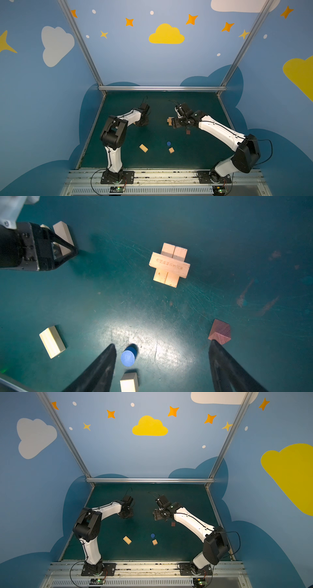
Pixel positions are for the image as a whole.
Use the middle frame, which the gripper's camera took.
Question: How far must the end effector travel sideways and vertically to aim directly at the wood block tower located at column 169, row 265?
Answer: right by 2.5 cm, up by 2.6 cm

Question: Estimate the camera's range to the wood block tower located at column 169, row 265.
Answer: about 20.7 cm

